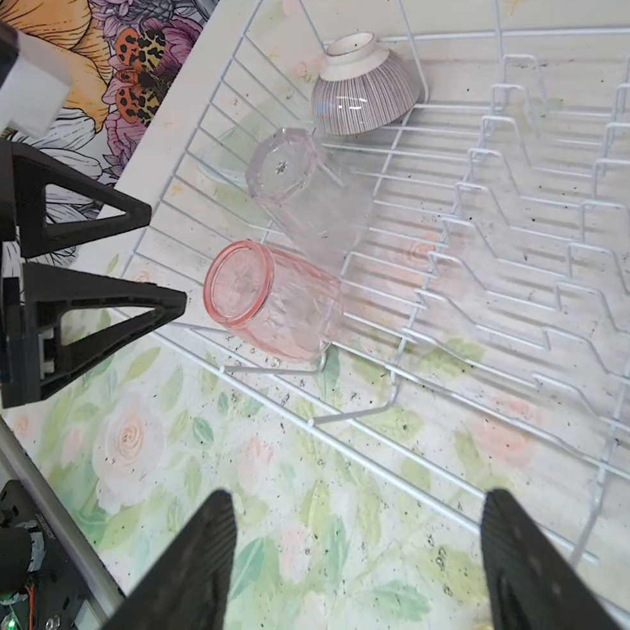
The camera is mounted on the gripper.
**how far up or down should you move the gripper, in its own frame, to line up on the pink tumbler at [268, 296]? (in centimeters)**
Down: 6.5 cm.

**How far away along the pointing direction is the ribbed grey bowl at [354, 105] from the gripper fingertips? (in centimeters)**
Approximately 35.6 cm.

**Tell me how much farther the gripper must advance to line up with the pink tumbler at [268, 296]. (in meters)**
Approximately 0.199 m.

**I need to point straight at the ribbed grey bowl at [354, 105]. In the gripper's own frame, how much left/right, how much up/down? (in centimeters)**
Right: 0.2 cm, then up: 3.2 cm.

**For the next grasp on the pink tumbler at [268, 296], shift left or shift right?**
Left.

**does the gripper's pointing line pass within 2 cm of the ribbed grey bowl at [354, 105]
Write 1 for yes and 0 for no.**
0

